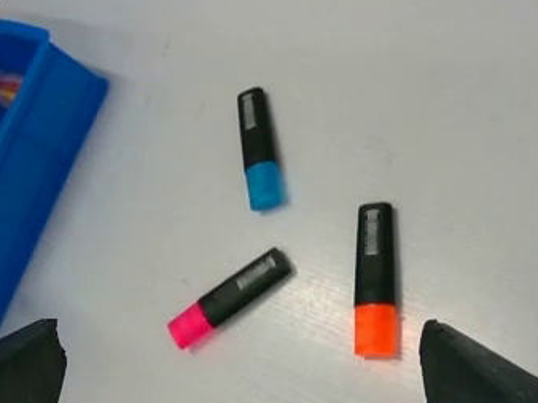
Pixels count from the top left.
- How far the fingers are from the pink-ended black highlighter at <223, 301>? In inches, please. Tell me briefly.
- Approximately 12.3 in.
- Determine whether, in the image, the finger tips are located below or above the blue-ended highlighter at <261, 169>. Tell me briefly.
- The finger tips appear below the blue-ended highlighter at <261, 169> in the image.
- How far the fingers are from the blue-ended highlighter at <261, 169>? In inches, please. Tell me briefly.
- Approximately 13.3 in.
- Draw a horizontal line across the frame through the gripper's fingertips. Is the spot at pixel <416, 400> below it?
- Yes.
